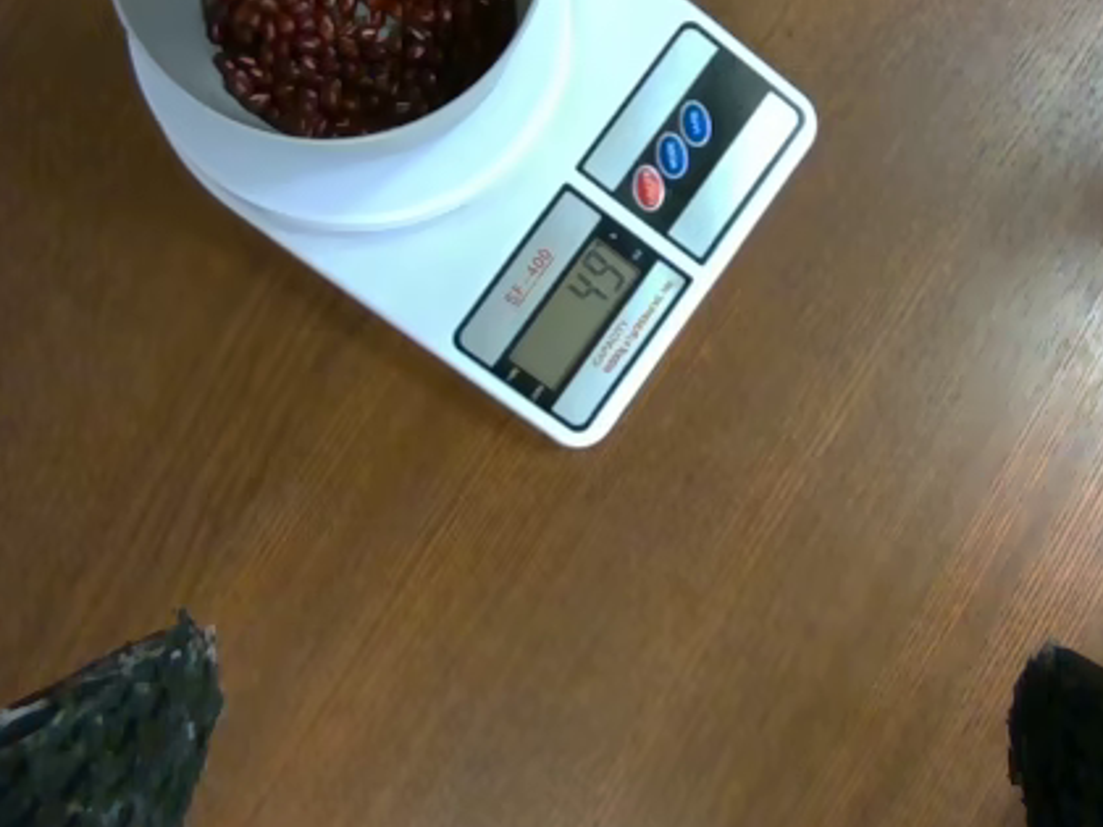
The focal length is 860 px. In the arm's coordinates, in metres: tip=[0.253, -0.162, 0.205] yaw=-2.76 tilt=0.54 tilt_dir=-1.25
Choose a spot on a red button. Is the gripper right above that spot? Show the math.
Red button: pixel (647, 182)
Spot straight below the gripper: (603, 525)
Error right in the picture: about 0.013 m
Error up in the picture: about 0.122 m
Picture right, in the arm's axes = (cos(yaw), sin(yaw)) = (cos(-2.76), sin(-2.76)) = (-0.928, -0.372)
Picture up, in the arm's axes = (-sin(yaw), cos(yaw)) = (0.372, -0.928)
Move = error right * picture right + error up * picture up = 0.013 * (-0.928, -0.372) + 0.122 * (0.372, -0.928) = (0.033, -0.118) m
Target = tip + move = (0.253, -0.162) + (0.033, -0.118) = (0.286, -0.280) m
Length of the move = sqrt(0.033^2 + (-0.118)^2) = 0.123 m
Lined up (within 0.02 m)? 0.123 >= 0.02, so no
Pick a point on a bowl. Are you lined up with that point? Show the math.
Bowl: pixel (169, 27)
Spot straight below the gripper: (603, 525)
Error right in the picture: about -0.129 m
Error up in the picture: about 0.148 m
Picture right, in the arm's axes = (cos(yaw), sin(yaw)) = (cos(-2.76), sin(-2.76)) = (-0.928, -0.372)
Picture up, in the arm's axes = (-sin(yaw), cos(yaw)) = (0.372, -0.928)
Move = error right * picture right + error up * picture up = -0.129 * (-0.928, -0.372) + 0.148 * (0.372, -0.928) = (0.175, -0.089) m
Target = tip + move = (0.253, -0.162) + (0.175, -0.089) = (0.428, -0.251) m
Length of the move = sqrt(0.175^2 + (-0.089)^2) = 0.196 m
Lined up (within 0.02 m)? 0.196 >= 0.02, so no
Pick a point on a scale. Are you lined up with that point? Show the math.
Scale: pixel (537, 263)
Spot straight below the gripper: (603, 525)
Error right in the picture: about -0.025 m
Error up in the picture: about 0.092 m
Picture right, in the arm's axes = (cos(yaw), sin(yaw)) = (cos(-2.76), sin(-2.76)) = (-0.928, -0.372)
Picture up, in the arm's axes = (-sin(yaw), cos(yaw)) = (0.372, -0.928)
Move = error right * picture right + error up * picture up = -0.025 * (-0.928, -0.372) + 0.092 * (0.372, -0.928) = (0.057, -0.076) m
Target = tip + move = (0.253, -0.162) + (0.057, -0.076) = (0.310, -0.238) m
Length of the move = sqrt(0.057^2 + (-0.076)^2) = 0.095 m
Lined up (within 0.02 m)? 0.095 >= 0.02, so no
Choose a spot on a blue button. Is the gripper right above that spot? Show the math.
Blue button: pixel (694, 116)
Spot straight below the gripper: (603, 525)
Error right in the picture: about 0.030 m
Error up in the picture: about 0.146 m
Picture right, in the arm's axes = (cos(yaw), sin(yaw)) = (cos(-2.76), sin(-2.76)) = (-0.928, -0.372)
Picture up, in the arm's axes = (-sin(yaw), cos(yaw)) = (0.372, -0.928)
Move = error right * picture right + error up * picture up = 0.030 * (-0.928, -0.372) + 0.146 * (0.372, -0.928) = (0.026, -0.147) m
Target = tip + move = (0.253, -0.162) + (0.026, -0.147) = (0.279, -0.309) m
Length of the move = sqrt(0.026^2 + (-0.147)^2) = 0.149 m
Lined up (within 0.02 m)? 0.149 >= 0.02, so no
